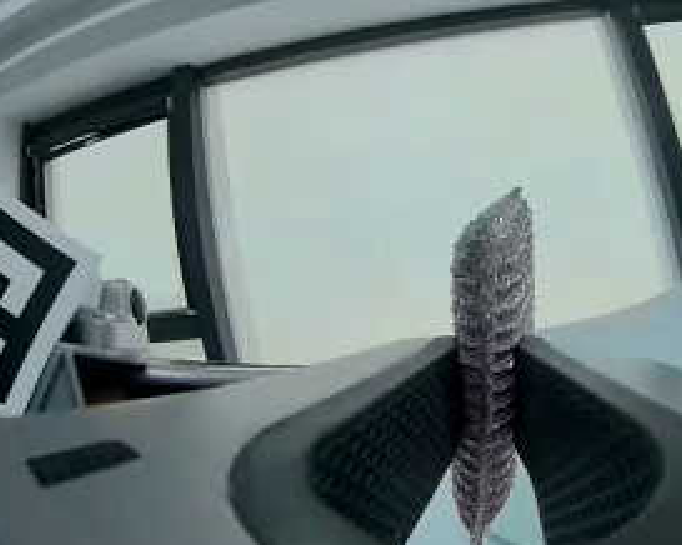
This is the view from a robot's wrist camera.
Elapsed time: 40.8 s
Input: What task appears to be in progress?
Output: The gripper appears to be picking up or holding a leaf-shaped object.
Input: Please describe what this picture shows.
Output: A dark gripper holds a greyish, leaf-shaped object with a ribbed, glittery texture in front of large dark-framed windows, with part of a black-and-white printed marker at the left.
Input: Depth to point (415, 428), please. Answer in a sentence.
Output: From the lens, point (415, 428) is about 3.8 inches away.
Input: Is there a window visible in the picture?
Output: Yes, there is.
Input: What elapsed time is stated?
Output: The stated elapsed time is 40.8 s.
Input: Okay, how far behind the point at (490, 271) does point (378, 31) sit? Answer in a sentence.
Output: Along the optical axis, point (378, 31) is offset behind the point at (490, 271) by 42.8 inches.
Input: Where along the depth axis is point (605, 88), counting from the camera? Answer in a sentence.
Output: Point (605, 88) lies at roughly 40.3 inches from the camera.
